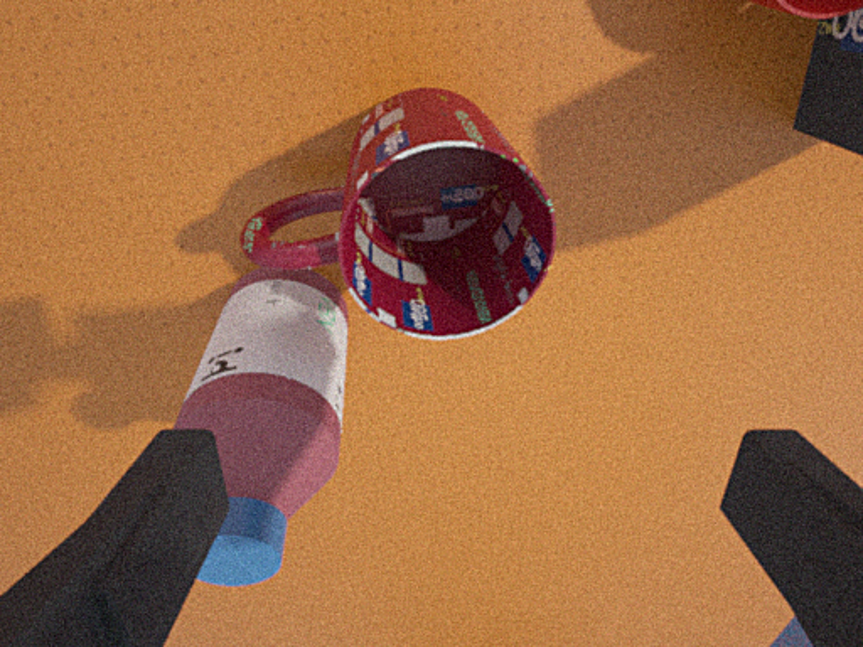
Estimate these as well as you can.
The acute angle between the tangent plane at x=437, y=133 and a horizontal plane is 90 degrees.
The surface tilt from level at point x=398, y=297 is 90 degrees.
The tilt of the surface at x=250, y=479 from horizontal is 56 degrees.
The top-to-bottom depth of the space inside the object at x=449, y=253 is 75 millimeters.
